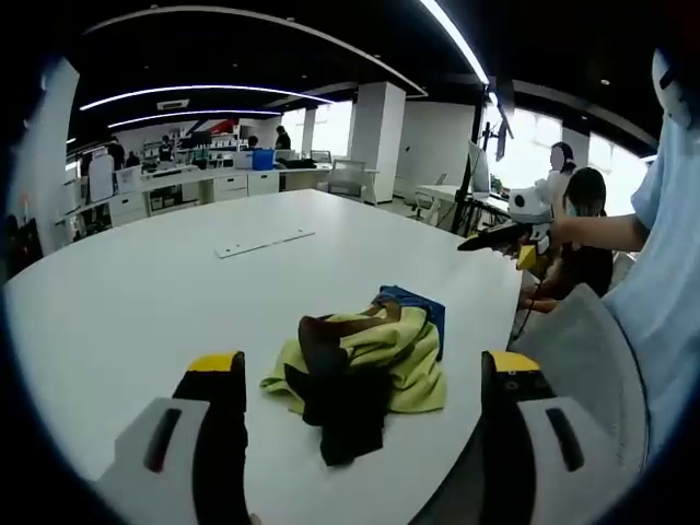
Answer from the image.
(1) Please estimate how far the surface at column 409, row 434 lies from the surface at column 335, row 298. Answer in inches. No need to be exact.
Solution: The straight-line distance between the surface at column 409, row 434 and the surface at column 335, row 298 is 10 inches.
(2) Depth of the surface at column 498, row 129 from the viewer? Answer in inches. No need to be exact.
Solution: The distance from the camera to the surface at column 498, row 129 comes out to 58 inches.
(3) From where this photo was taken, how far away is the surface at column 335, row 298? Answer in inches. No need to be exact.
Solution: Relative to the camera, the surface at column 335, row 298 sits at a depth of 16 inches.
(4) Find the distance between the surface at column 191, row 104 and the camera. Answer in inches. No need to be exact.
Solution: Measured from the camera, the surface at column 191, row 104 is 150 inches away.
(5) So is the surface at column 249, row 248 further from the camera than 49 inches, would you say? Return a boolean.
Solution: False
